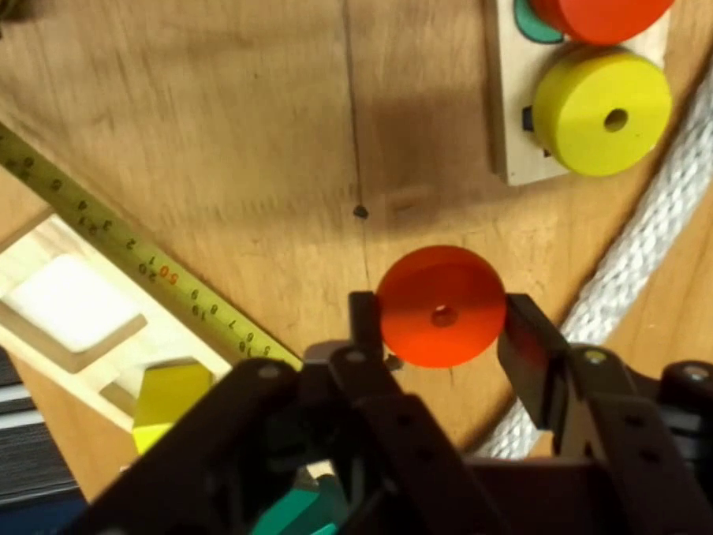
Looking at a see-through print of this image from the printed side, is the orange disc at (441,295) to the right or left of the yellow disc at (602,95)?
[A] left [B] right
[A] left
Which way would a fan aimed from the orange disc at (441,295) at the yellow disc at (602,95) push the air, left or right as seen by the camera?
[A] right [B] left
[A] right
